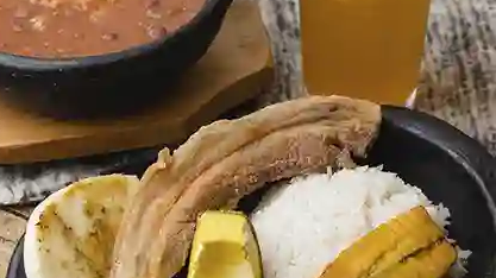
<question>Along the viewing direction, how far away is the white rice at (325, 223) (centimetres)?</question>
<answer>82.6 cm</answer>
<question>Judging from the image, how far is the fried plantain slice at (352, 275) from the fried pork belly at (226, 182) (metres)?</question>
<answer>0.086 m</answer>
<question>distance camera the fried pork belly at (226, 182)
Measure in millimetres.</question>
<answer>828 mm</answer>
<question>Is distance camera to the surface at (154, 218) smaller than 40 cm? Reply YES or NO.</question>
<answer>NO</answer>
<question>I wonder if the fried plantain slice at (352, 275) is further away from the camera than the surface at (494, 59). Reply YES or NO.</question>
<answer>NO</answer>
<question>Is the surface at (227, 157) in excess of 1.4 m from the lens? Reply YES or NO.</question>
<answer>NO</answer>
